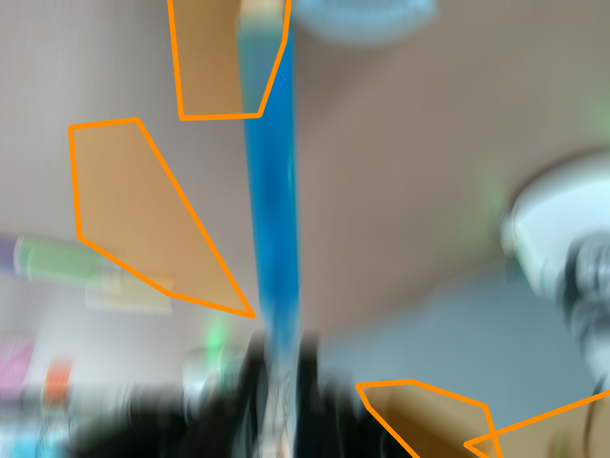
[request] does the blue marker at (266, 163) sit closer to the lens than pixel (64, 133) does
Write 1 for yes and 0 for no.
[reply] 1
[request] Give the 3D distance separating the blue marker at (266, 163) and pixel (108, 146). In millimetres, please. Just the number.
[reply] 305
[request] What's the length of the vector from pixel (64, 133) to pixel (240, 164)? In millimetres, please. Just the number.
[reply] 157
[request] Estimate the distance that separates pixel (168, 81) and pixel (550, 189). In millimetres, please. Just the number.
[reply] 426
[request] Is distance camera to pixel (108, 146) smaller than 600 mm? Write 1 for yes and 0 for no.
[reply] 1
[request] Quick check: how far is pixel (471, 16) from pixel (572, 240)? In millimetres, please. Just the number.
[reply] 284
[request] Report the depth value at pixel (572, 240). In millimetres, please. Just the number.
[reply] 409
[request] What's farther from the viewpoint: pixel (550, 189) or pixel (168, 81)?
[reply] pixel (550, 189)
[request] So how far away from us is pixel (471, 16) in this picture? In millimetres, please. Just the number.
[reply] 261
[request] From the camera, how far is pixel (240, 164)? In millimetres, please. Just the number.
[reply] 377
